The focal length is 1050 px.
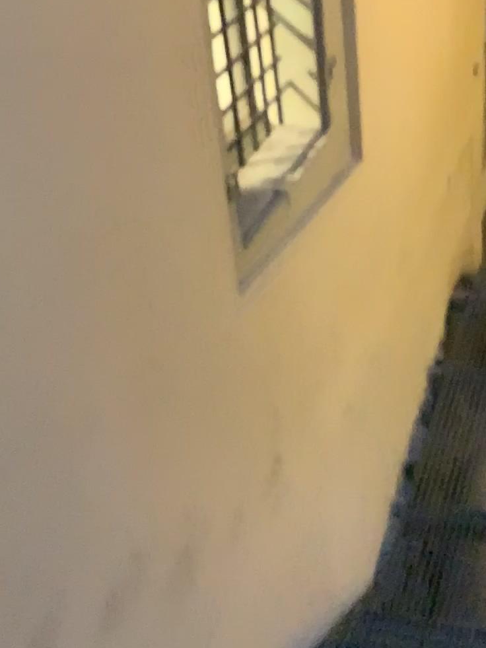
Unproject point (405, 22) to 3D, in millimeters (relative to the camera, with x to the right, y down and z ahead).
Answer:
(641, -1187, 4068)

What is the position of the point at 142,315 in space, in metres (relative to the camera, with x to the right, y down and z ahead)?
(-0.21, -0.02, 2.19)

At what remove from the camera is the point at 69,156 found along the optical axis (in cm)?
184

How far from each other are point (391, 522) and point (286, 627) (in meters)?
1.07

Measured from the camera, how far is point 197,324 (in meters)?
2.51

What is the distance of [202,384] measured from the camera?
101 inches

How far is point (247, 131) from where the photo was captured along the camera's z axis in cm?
328

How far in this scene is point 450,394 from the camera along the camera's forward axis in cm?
478

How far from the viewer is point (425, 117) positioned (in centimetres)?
446

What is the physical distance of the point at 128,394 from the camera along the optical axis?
2165 millimetres

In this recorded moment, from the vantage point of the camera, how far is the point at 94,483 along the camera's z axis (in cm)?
207

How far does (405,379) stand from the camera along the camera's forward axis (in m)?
4.61

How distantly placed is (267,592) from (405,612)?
712 mm

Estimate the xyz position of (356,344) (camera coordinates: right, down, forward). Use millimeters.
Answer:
(423, 78, 3913)
